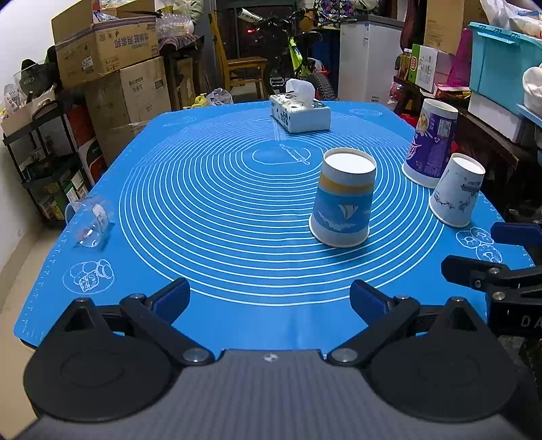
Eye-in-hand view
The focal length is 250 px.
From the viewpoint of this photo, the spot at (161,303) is 10 centimetres away.
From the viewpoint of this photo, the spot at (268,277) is 24 centimetres away.
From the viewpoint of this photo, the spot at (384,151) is 42 centimetres away.
